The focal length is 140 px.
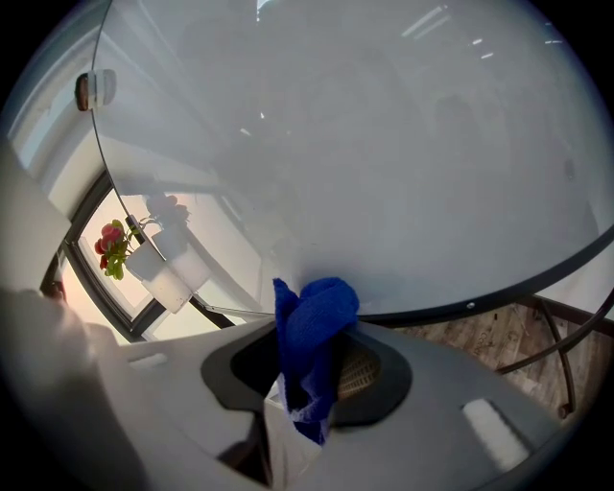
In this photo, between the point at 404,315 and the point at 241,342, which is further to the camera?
the point at 404,315

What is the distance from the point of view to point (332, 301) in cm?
8.4

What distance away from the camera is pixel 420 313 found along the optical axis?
0.261 ft

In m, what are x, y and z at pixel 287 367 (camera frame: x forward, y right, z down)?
(0.080, -0.014, 0.084)

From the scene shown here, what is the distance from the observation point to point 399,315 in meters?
0.09

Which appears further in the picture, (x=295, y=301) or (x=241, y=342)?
(x=295, y=301)

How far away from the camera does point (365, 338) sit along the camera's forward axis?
68 mm

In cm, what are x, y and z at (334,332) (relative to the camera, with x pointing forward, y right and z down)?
(7.9, 1.6, 5.3)

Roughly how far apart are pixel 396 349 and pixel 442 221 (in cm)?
6.5

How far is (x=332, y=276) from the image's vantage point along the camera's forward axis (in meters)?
0.10

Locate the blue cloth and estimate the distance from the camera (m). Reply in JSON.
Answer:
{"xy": [314, 340], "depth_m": 0.075}

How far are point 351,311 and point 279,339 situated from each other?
0.05 meters

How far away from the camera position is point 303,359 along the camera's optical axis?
78mm

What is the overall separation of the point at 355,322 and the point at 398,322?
0.156 ft

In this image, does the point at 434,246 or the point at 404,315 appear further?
the point at 404,315

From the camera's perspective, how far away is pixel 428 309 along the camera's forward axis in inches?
2.96

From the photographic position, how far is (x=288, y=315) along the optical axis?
0.09 metres
